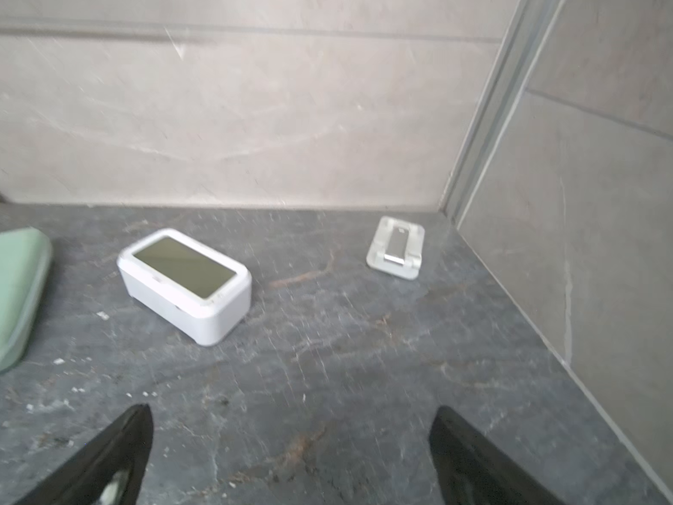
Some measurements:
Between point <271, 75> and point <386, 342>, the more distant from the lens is point <271, 75>.
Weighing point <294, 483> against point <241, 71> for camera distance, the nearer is point <294, 483>.
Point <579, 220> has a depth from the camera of 37.4 cm.
